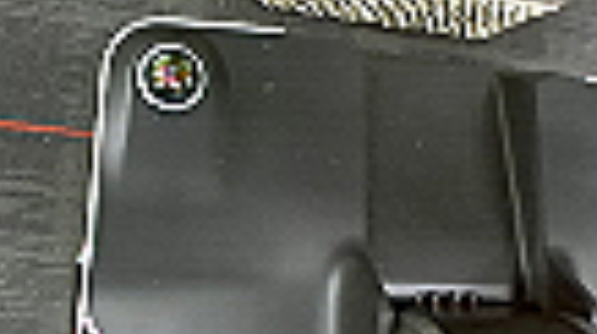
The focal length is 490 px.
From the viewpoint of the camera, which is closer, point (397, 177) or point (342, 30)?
point (397, 177)

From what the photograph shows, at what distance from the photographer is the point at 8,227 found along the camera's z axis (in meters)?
0.59

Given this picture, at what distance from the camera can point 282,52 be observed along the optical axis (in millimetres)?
441

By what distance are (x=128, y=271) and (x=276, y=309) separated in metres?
0.12

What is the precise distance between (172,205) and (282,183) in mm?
94

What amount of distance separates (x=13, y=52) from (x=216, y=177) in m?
0.39

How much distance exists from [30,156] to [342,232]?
0.42 metres

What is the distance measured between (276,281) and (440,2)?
1.527 feet

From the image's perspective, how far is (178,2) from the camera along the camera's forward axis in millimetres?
677

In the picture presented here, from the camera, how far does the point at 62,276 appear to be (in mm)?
606

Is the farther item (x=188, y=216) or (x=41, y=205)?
(x=41, y=205)

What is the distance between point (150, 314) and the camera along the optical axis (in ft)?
1.22

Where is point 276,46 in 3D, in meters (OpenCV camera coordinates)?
(-0.020, -0.106, 0.440)

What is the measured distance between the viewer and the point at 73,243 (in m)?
0.61

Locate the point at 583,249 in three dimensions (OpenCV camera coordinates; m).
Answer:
(0.289, 0.084, 0.505)

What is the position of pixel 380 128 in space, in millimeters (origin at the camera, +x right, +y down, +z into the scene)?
(82, -38, 502)

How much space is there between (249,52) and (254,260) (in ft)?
0.59

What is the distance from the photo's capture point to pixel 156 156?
0.39 m

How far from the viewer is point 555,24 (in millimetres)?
875

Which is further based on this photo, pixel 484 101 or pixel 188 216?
pixel 484 101

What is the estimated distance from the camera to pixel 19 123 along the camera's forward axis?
0.60 metres
